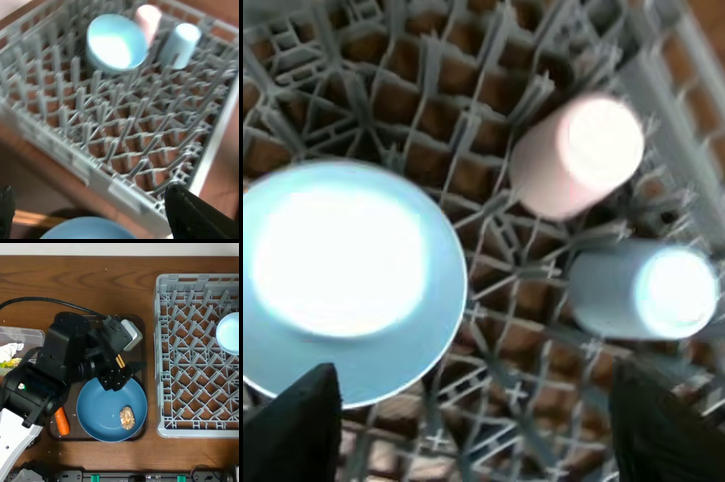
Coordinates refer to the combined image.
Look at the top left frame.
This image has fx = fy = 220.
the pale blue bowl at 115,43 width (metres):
0.119
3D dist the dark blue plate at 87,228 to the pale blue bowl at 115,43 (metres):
0.340
